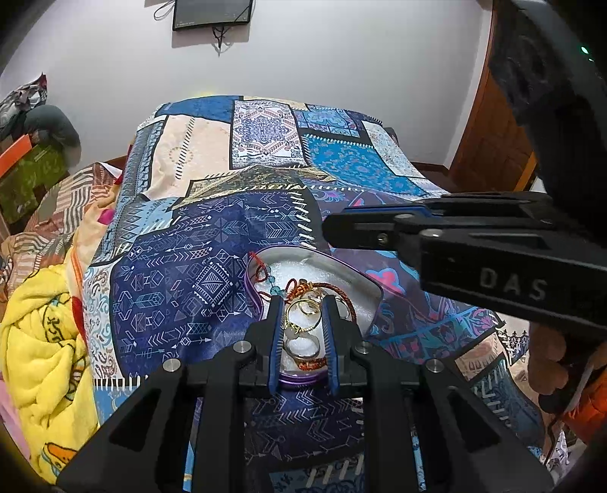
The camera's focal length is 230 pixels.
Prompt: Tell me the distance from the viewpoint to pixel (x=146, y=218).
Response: 23.1 centimeters.

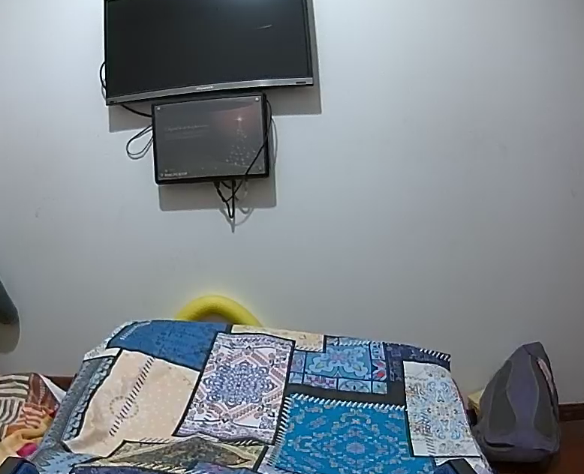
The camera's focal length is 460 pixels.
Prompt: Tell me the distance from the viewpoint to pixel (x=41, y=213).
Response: 165.8 centimeters.

